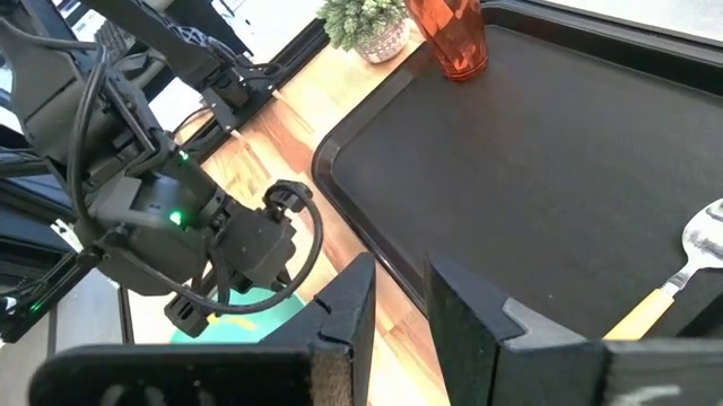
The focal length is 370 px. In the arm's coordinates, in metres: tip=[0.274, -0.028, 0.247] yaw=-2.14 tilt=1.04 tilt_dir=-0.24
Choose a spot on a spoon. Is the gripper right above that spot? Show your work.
Spoon: pixel (704, 229)
Where the gripper would land: (532, 381)
Offset right in the image ≈ 0.151 m
Offset up in the image ≈ 0.096 m
Image right, in the arm's axes = (cos(yaw), sin(yaw)) = (cos(-2.14), sin(-2.14)) = (-0.539, -0.842)
Image up, in the arm's axes = (-sin(yaw), cos(yaw)) = (0.842, -0.539)
Move = offset right × image right + offset up × image up = 0.151 × (-0.539, -0.842) + 0.096 × (0.842, -0.539) = (-0.001, -0.179) m
New position = tip + move = (0.274, -0.028) + (-0.001, -0.179) = (0.273, -0.207) m
Distance to move = √((-0.001)² + (-0.179)²) = 0.179 m
Lined up (within 0.02 m)? 0.179 ≥ 0.02, so no
